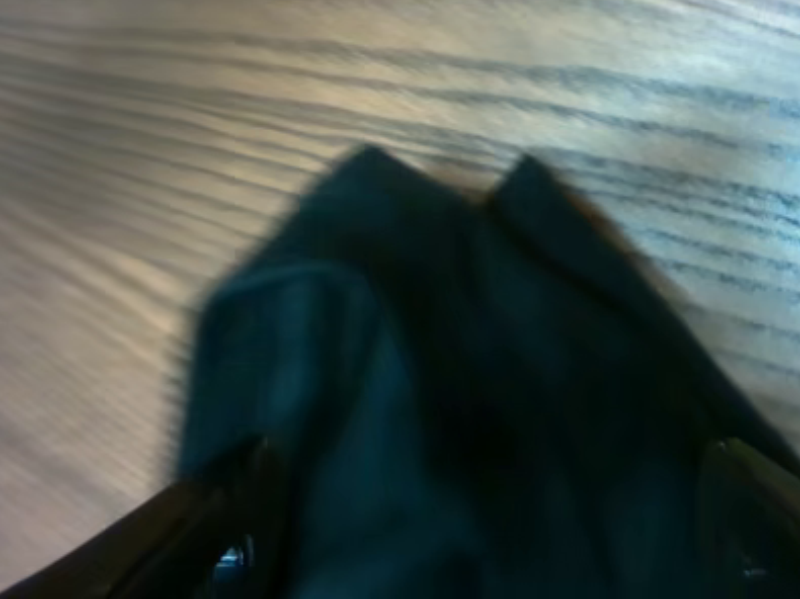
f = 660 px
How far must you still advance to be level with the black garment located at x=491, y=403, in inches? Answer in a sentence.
The forward distance from the fingertips along the approach axis to the black garment located at x=491, y=403 is 2.4 inches.
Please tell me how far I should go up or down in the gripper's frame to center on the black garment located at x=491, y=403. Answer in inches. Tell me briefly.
You'd move 1.5 inches down.
